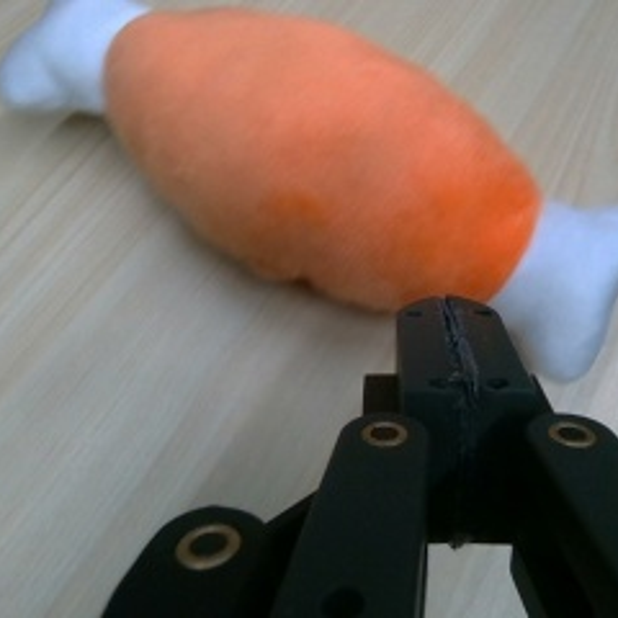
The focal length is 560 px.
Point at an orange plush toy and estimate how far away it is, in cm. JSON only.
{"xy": [328, 166], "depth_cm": 13.1}
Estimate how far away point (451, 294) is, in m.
0.15
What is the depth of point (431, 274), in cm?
14.1
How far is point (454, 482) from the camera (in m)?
0.08
